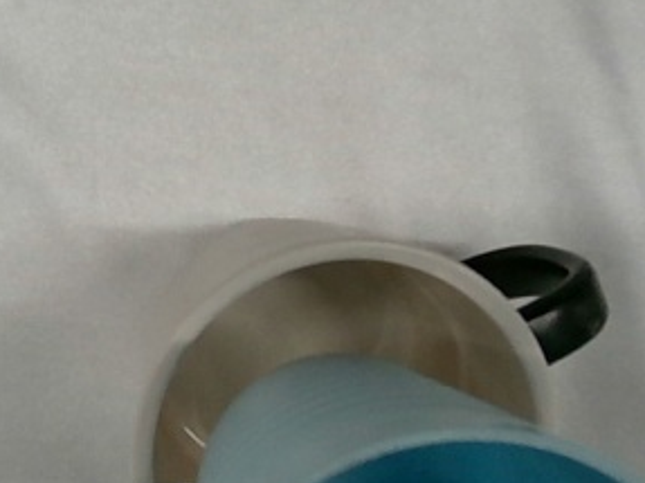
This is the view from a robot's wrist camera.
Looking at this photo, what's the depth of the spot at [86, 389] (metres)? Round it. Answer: 0.26 metres
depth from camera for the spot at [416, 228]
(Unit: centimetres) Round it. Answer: 28 centimetres
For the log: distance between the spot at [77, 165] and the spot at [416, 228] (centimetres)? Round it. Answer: 11 centimetres
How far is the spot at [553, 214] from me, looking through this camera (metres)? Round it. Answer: 0.29 metres
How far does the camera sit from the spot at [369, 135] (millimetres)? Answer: 271 millimetres
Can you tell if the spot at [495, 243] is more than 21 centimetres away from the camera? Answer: yes
